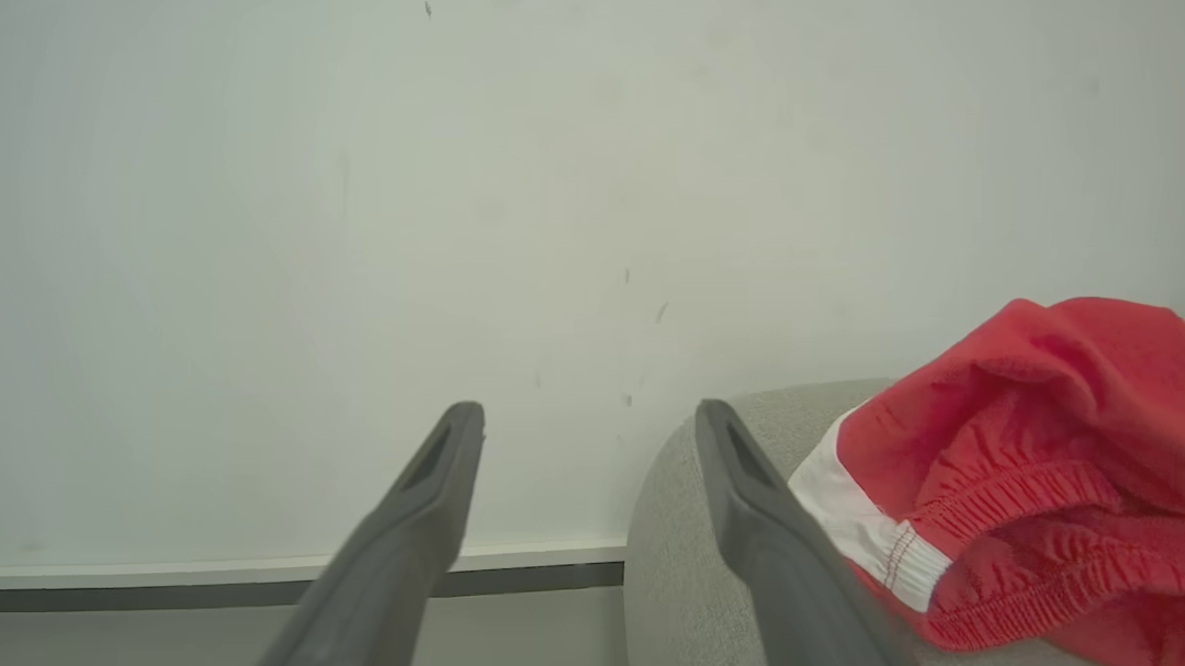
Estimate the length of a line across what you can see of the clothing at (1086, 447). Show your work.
Actual size ≈ 12.0 cm
Opposite edges: (1037, 636), (1125, 302)
Size in pixels = √((1125 - 1037)² + (636 - 302)²) = 345 px
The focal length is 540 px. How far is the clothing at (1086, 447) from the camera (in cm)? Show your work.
Distance = focal length × actual size / size in pixels = 540 × 12.0 / 345 = 18.8 cm
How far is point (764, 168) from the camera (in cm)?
45.1
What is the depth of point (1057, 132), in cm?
45.0
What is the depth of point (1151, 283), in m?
0.52
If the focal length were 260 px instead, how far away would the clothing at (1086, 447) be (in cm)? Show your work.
Distance = focal length × actual size / size in pixels = 260 × 12.0 / 345 = 9.0 cm
